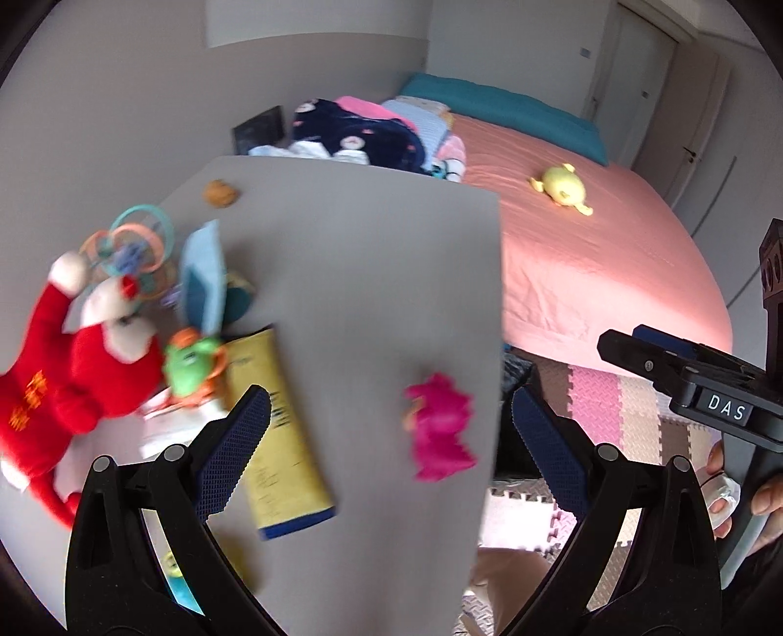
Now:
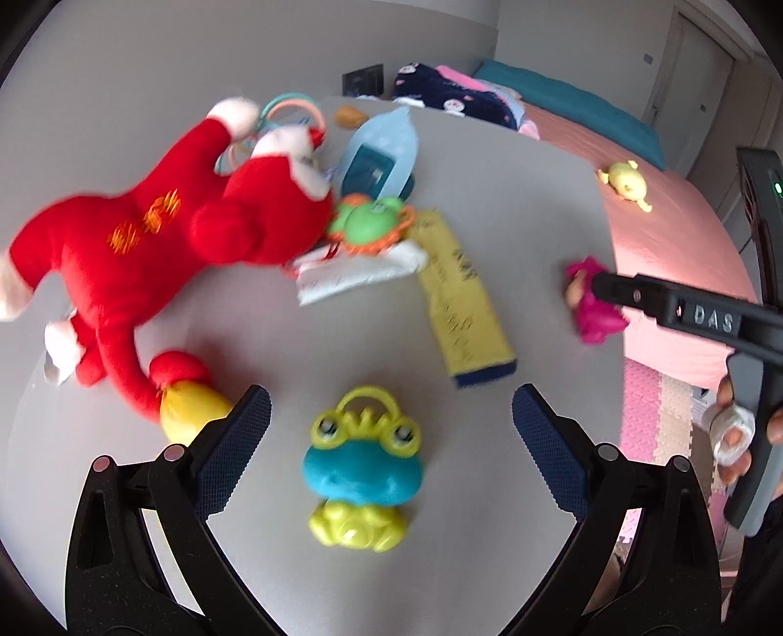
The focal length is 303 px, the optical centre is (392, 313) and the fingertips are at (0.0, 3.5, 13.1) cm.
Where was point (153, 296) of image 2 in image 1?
[51, 455]
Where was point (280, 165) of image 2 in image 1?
[97, 337]
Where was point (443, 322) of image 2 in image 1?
[253, 475]
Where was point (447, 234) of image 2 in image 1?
[265, 368]
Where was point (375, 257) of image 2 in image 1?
[192, 412]
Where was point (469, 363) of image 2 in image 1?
[276, 517]
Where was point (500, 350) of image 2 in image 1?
[308, 504]
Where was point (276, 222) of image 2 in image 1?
[105, 393]
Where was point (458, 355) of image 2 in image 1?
[266, 509]
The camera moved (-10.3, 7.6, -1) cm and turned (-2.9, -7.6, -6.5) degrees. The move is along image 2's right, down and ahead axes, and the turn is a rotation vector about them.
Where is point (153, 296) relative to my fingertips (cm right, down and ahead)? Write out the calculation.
Same point in image 1: (51, 455)
Lens distortion: too large to triangulate
Depth: about 12.8 cm
Right of the camera: about -13.2 cm
Down from the camera: about -0.9 cm
From the fingertips = (right, down, depth) - fingertips = (-13.2, -0.9, 12.8) - (0.0, 3.5, 13.1) = (-13.2, -4.4, -0.3) cm
If I closed now, would that point be between the fingertips? no
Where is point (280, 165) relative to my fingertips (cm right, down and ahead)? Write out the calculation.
Same point in image 1: (97, 337)
Lens distortion: too large to triangulate
Depth: about 15.4 cm
Right of the camera: about -6.6 cm
Down from the camera: about -8.7 cm
From the fingertips = (right, down, depth) - fingertips = (-6.6, -8.7, 15.4) - (0.0, 3.5, 13.1) = (-6.6, -12.2, 2.3) cm
If I closed now, would that point be between the fingertips? no
